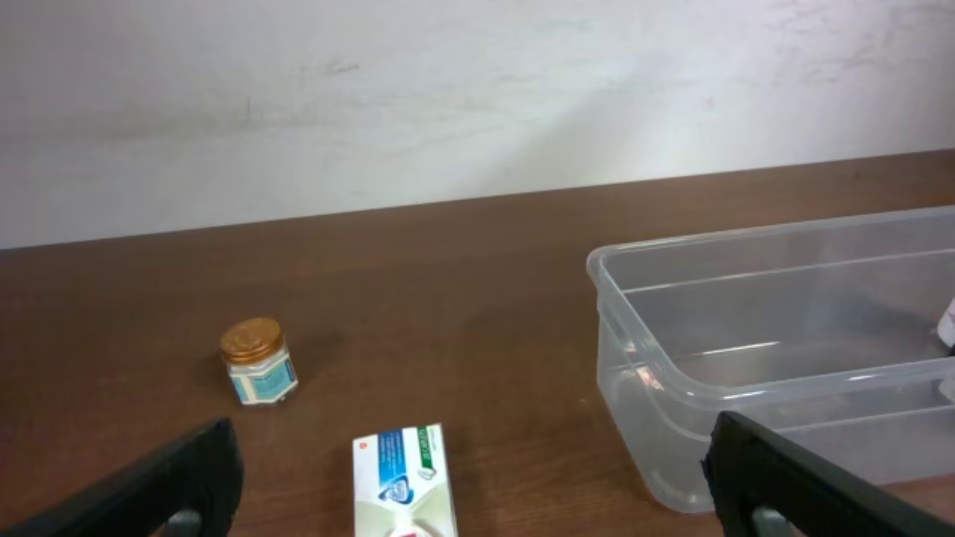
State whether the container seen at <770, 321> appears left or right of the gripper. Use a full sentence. The container seen at <770, 321> is positioned to the gripper's right.
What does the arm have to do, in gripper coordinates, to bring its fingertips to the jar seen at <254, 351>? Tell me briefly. Go 15 cm left, 12 cm down and 19 cm forward.
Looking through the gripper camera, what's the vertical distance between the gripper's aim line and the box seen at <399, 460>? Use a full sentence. To line the gripper up with the box seen at <399, 460> in its own frame, it must move 13 cm down.
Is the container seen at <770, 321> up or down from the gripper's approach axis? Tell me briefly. It's down in the gripper's frame.
